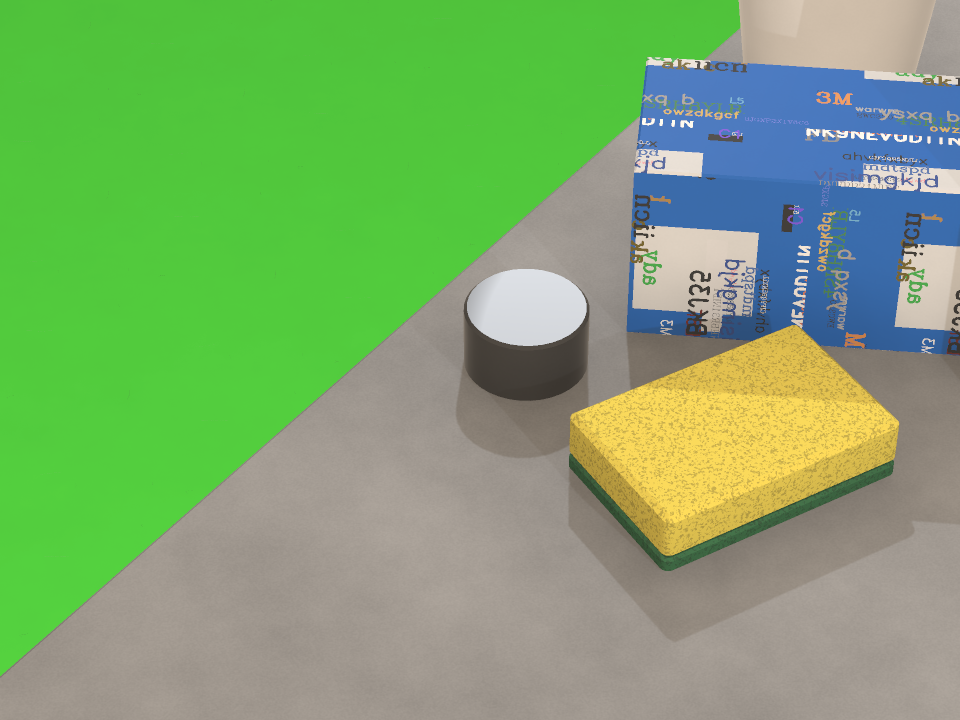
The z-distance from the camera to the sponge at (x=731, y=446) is 3 feet.
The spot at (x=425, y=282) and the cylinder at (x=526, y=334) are 5 feet apart.
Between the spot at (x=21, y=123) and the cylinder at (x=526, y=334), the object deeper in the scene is the spot at (x=21, y=123).
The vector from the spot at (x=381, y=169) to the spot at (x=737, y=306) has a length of 5 feet.
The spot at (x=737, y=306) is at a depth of 3 feet.
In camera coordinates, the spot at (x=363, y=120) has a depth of 9 feet.
